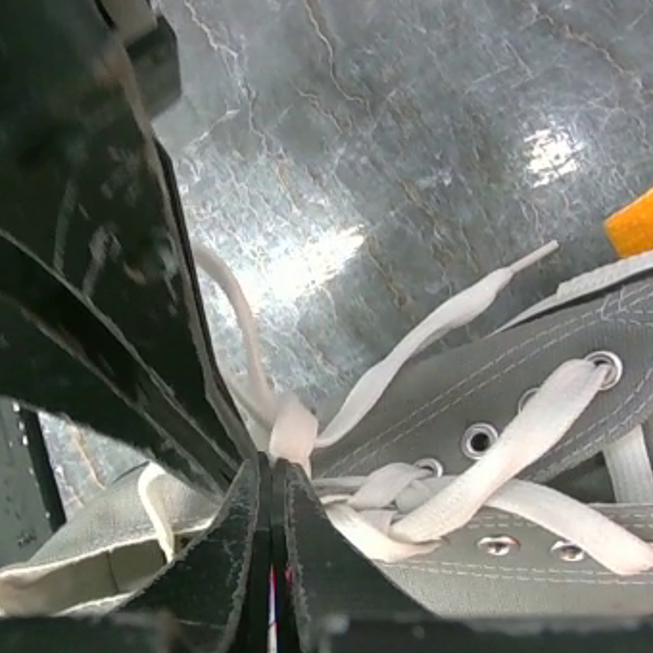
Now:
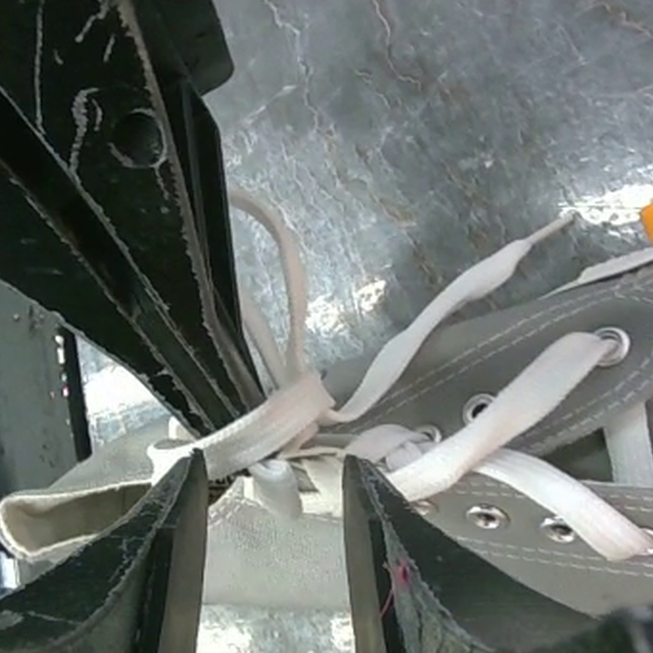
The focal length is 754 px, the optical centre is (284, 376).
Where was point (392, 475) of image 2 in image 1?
[405, 515]
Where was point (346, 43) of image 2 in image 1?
[287, 63]
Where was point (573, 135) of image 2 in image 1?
[529, 149]
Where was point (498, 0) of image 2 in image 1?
[440, 16]
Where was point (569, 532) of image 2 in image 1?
[579, 552]
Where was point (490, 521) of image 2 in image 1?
[501, 548]
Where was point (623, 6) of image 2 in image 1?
[565, 19]
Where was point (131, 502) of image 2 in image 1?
[127, 563]
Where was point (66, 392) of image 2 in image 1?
[25, 441]
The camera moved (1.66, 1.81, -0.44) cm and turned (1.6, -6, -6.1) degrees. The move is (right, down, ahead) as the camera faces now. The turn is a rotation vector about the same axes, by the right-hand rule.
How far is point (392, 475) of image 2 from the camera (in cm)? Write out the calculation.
Match in image 1: (405, 515)
Lens distortion: small
Corrected for the turn = (405, 515) rotated by (-1.6, 6, 6.1) degrees = (471, 557)
Parallax in y = 557 − 475 = 82 px
Pixels from centre = 557 − 376 = 181 px
Depth = (focal length × move down − pixels from centre × move ahead) / parallax = (754 × 1.81 − 181 × (-0.44)) / 82 = (1364.74 − (-79.64)) / 82 = 1444.38 / 82 = 17.6 cm
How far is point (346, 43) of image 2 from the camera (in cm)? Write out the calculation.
Match in image 1: (287, 63)
Lens distortion: small
Corrected for the turn = (287, 63) rotated by (-1.6, 6, 6.1) degrees = (398, 91)
Parallax in x = 398 − 346 = 52 px
Pixels from centre = 398 − 284 = 114 px
Depth = (focal length × move right − pixels from centre × move ahead) / parallax = (754 × 1.66 − 114 × (-0.44)) / 52 = (1251.64 − (-50.16)) / 52 = 1301.8 / 52 = 25.0 cm
